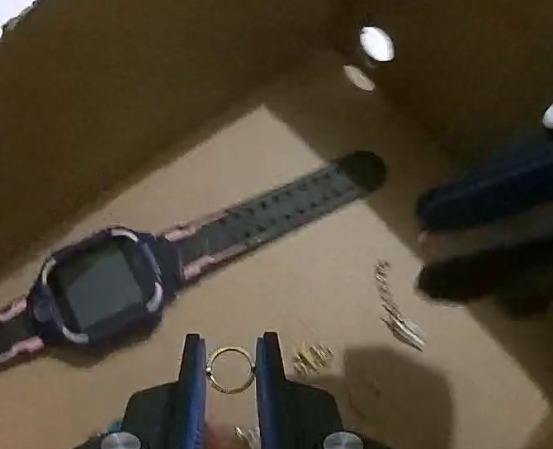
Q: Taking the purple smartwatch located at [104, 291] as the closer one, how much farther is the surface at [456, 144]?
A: The surface at [456, 144] is farther by 54 millimeters.
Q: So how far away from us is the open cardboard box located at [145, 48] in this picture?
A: Around 162 millimeters.
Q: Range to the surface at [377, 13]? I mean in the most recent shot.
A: 218 millimeters.
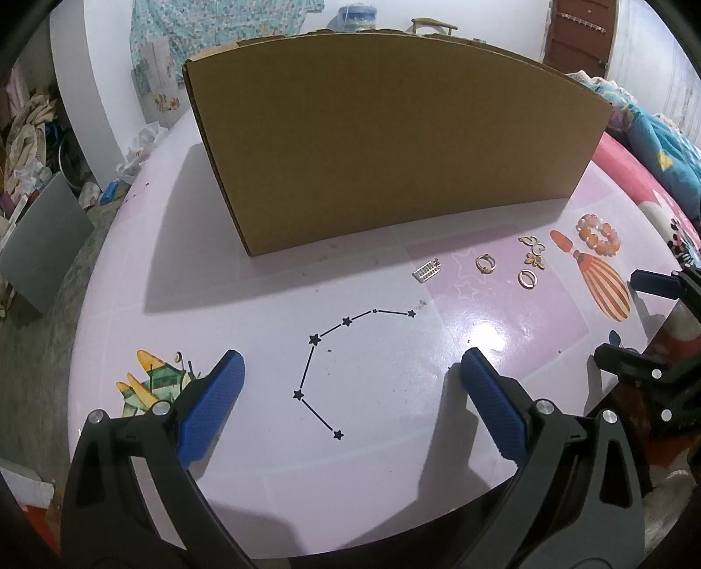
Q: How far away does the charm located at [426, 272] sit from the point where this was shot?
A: It's 144 millimeters away.
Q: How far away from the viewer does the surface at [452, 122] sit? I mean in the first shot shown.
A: 226 millimeters or so.
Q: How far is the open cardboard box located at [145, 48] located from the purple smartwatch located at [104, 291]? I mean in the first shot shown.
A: Roughly 88 millimeters in a straight line.
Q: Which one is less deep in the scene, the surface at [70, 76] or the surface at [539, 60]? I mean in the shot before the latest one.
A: the surface at [70, 76]
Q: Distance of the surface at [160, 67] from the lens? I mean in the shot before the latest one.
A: Estimated at 175 millimeters.
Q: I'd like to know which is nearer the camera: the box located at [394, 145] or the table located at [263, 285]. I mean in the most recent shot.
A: The box is in front.
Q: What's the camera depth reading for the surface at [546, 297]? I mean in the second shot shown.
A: Somewhere near 133 millimeters.
